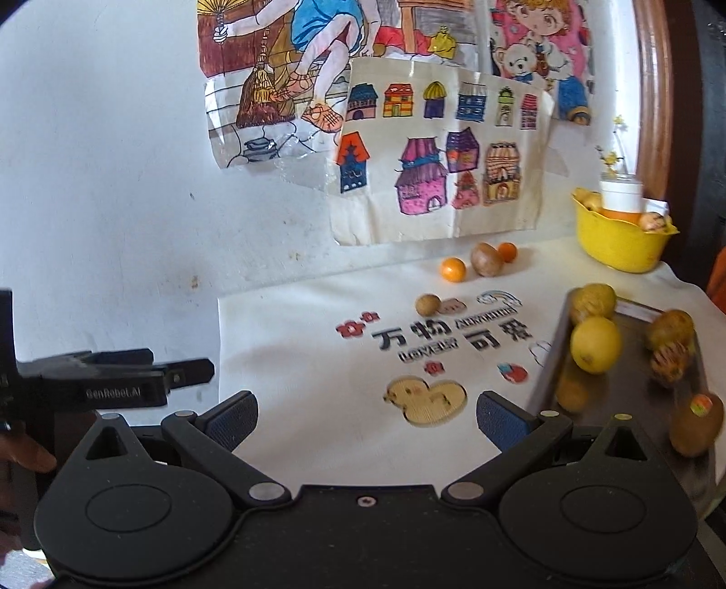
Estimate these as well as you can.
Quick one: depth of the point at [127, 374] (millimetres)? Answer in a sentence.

In this image, the depth of the point at [127, 374] is roughly 155 millimetres.

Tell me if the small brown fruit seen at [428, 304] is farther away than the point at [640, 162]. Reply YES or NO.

NO

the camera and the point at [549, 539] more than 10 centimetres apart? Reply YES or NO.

NO

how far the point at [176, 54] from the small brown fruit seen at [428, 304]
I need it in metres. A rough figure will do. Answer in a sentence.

The vector from the point at [176, 54] to the small brown fruit seen at [428, 304] has a length of 0.44 metres.

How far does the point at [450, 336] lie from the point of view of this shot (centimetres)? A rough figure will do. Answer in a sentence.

The point at [450, 336] appears at a camera distance of 36 centimetres.

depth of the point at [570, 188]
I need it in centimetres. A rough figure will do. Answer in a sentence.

The point at [570, 188] sits 54 centimetres from the camera.

